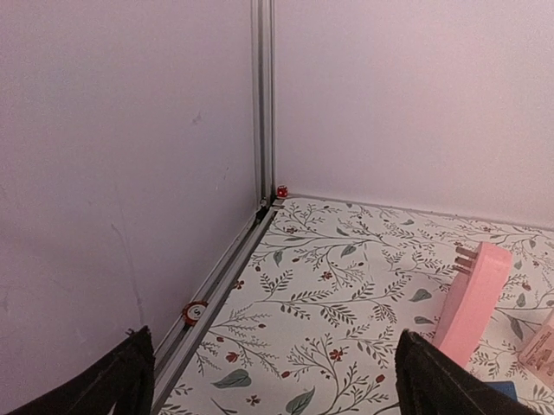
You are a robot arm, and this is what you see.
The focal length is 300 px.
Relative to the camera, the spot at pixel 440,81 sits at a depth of forty centimetres.
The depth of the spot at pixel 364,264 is thirty-six centimetres.
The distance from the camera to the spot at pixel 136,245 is twenty-six centimetres.
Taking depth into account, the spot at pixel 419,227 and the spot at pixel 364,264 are fourteen centimetres apart.
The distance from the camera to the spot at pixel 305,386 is twenty-two centimetres.
